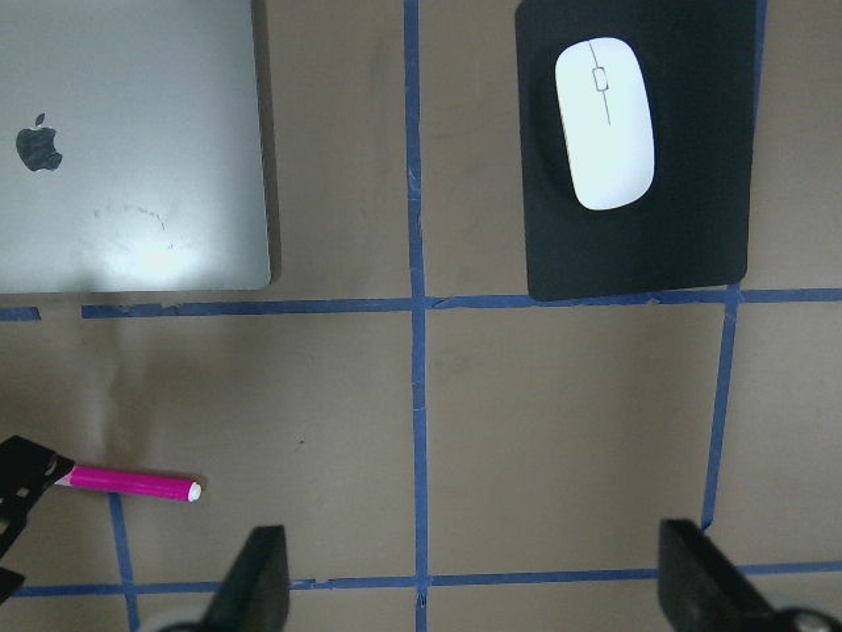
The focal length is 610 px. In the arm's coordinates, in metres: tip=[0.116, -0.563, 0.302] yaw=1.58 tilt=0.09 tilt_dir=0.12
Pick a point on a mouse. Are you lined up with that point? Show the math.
Mouse: at (600, 88)
Going straight down, the gripper lands at: (437, 320)
Error right in the picture ≈ 0.108 m
Error up in the picture ≈ 0.160 m
Picture right, in the arm's axes = (cos(yaw), sin(yaw)) = (cos(1.58), sin(1.58)) = (-0.009, 1.000)
Picture up, in the arm's axes = (-sin(yaw), cos(yaw)) = (-1.000, -0.009)
Move = error right * picture right + error up * picture up = 0.108 * (-0.009, 1.000) + 0.160 * (-1.000, -0.009) = (-0.161, 0.107) m
Target = tip + move = (0.116, -0.563) + (-0.161, 0.107) = (-0.045, -0.456) m
Distance to move = sqrt((-0.161)^2 + 0.107^2) = 0.193 m
Lined up (within 0.02 m)? 0.193 >= 0.02, so no
